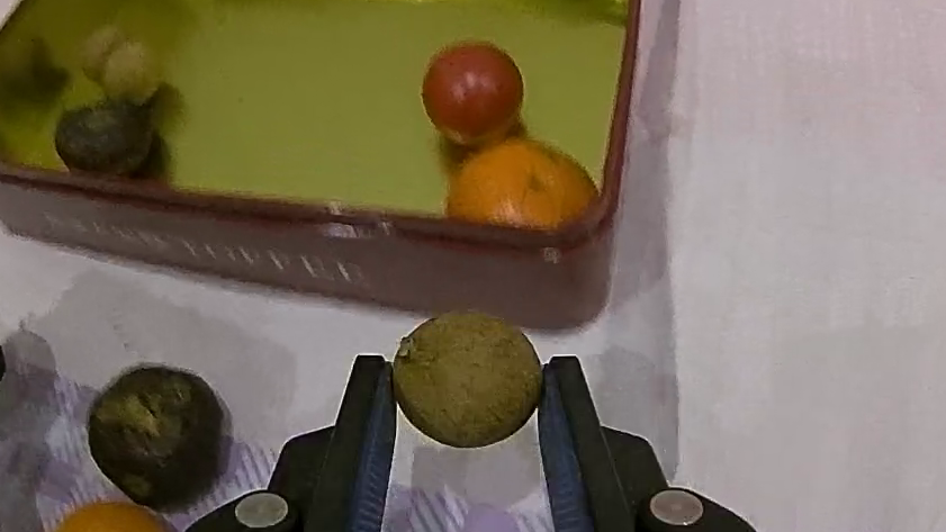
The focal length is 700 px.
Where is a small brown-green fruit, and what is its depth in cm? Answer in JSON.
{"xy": [465, 372], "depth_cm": 10.9}
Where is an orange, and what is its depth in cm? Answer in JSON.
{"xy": [521, 185], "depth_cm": 16.9}
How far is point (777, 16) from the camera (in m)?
0.24
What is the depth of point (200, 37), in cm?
27.4
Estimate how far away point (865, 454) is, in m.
0.15
